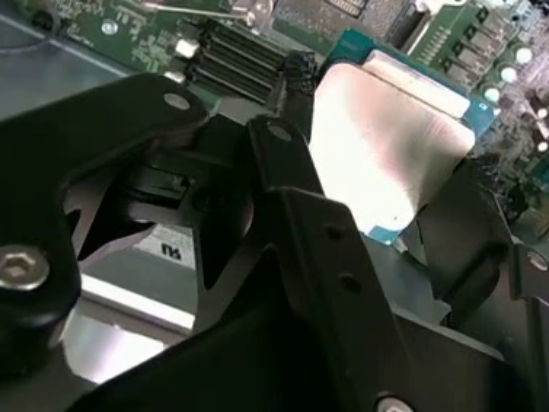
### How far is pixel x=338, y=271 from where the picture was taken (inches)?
Roughly 3.1 in.

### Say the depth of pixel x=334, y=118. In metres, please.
0.142 m, roughly.

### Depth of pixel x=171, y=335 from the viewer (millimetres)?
Around 213 mm.

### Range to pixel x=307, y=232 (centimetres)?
Estimated at 8.2 cm.

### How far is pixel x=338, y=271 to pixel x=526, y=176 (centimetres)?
29.2 cm

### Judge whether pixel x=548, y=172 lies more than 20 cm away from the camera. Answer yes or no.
Yes.

